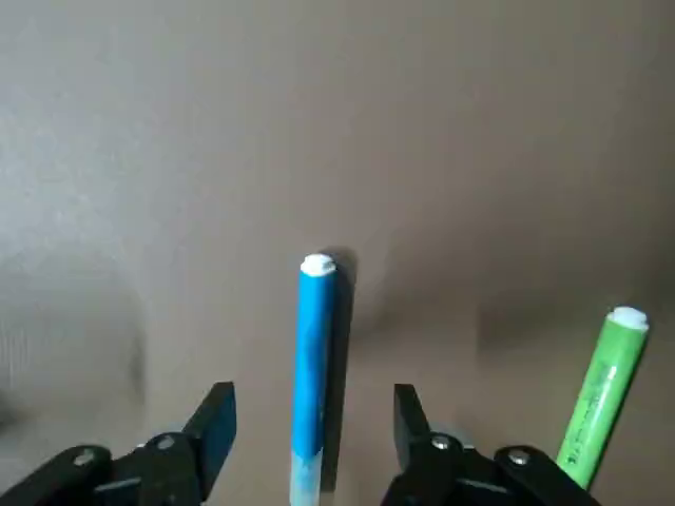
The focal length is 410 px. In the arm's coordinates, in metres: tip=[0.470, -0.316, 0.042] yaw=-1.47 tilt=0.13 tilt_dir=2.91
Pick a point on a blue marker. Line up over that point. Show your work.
Blue marker: at (313, 364)
Going straight down, the gripper lands at: (322, 361)
Error right in the image ~ -0.004 m
Error up in the image ~ -0.002 m
Image right, in the arm's axes = (cos(yaw), sin(yaw)) = (cos(-1.47), sin(-1.47)) = (0.101, -0.995)
Image up, in the arm's axes = (-sin(yaw), cos(yaw)) = (0.995, 0.101)
Move = error right * image right + error up * image up = -0.004 * (0.101, -0.995) + (-0.002) * (0.995, 0.101) = (-0.002, 0.004) m
New position = tip + move = (0.470, -0.316) + (-0.002, 0.004) = (0.468, -0.312) m
Length of the move = sqrt((-0.002)**2 + 0.004**2) = 0.004 m
Lined up to begin with (within 0.02 m)? 0.004 < 0.02, so yes
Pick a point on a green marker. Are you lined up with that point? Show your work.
Green marker: at (603, 395)
Going straight down, the gripper lands at: (322, 361)
Error right in the image ~ 0.126 m
Error up in the image ~ -0.016 m
Image right, in the arm's axes = (cos(yaw), sin(yaw)) = (cos(-1.47), sin(-1.47)) = (0.101, -0.995)
Image up, in the arm's axes = (-sin(yaw), cos(yaw)) = (0.995, 0.101)
Move = error right * image right + error up * image up = 0.126 * (0.101, -0.995) + (-0.016) * (0.995, 0.101) = (-0.003, -0.127) m
New position = tip + move = (0.470, -0.316) + (-0.003, -0.127) = (0.467, -0.443) m
Length of the move = sqrt((-0.003)**2 + (-0.127)**2) = 0.127 m
Lined up (within 0.02 m)? 0.127 >= 0.02, so no
